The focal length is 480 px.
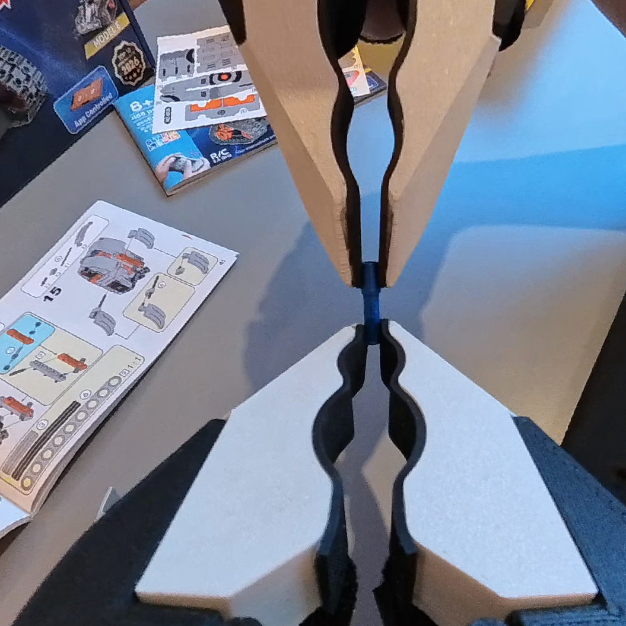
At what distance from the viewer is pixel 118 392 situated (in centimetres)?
28.0

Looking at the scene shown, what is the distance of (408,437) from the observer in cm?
9.8

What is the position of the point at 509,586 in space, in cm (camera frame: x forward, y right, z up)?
(5.8, 2.7, -3.7)

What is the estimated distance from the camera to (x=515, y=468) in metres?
0.077

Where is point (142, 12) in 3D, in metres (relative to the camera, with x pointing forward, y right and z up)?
(0.518, -0.151, 0.275)

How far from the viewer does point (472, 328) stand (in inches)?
10.27

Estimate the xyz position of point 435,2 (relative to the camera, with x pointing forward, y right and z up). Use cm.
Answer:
(11.7, 3.0, 7.0)

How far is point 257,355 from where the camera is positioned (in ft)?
0.922

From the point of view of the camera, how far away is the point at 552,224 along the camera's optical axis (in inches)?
11.34

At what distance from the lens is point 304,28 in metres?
0.124

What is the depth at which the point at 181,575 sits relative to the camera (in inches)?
2.60

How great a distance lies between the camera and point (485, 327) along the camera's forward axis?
0.850 ft
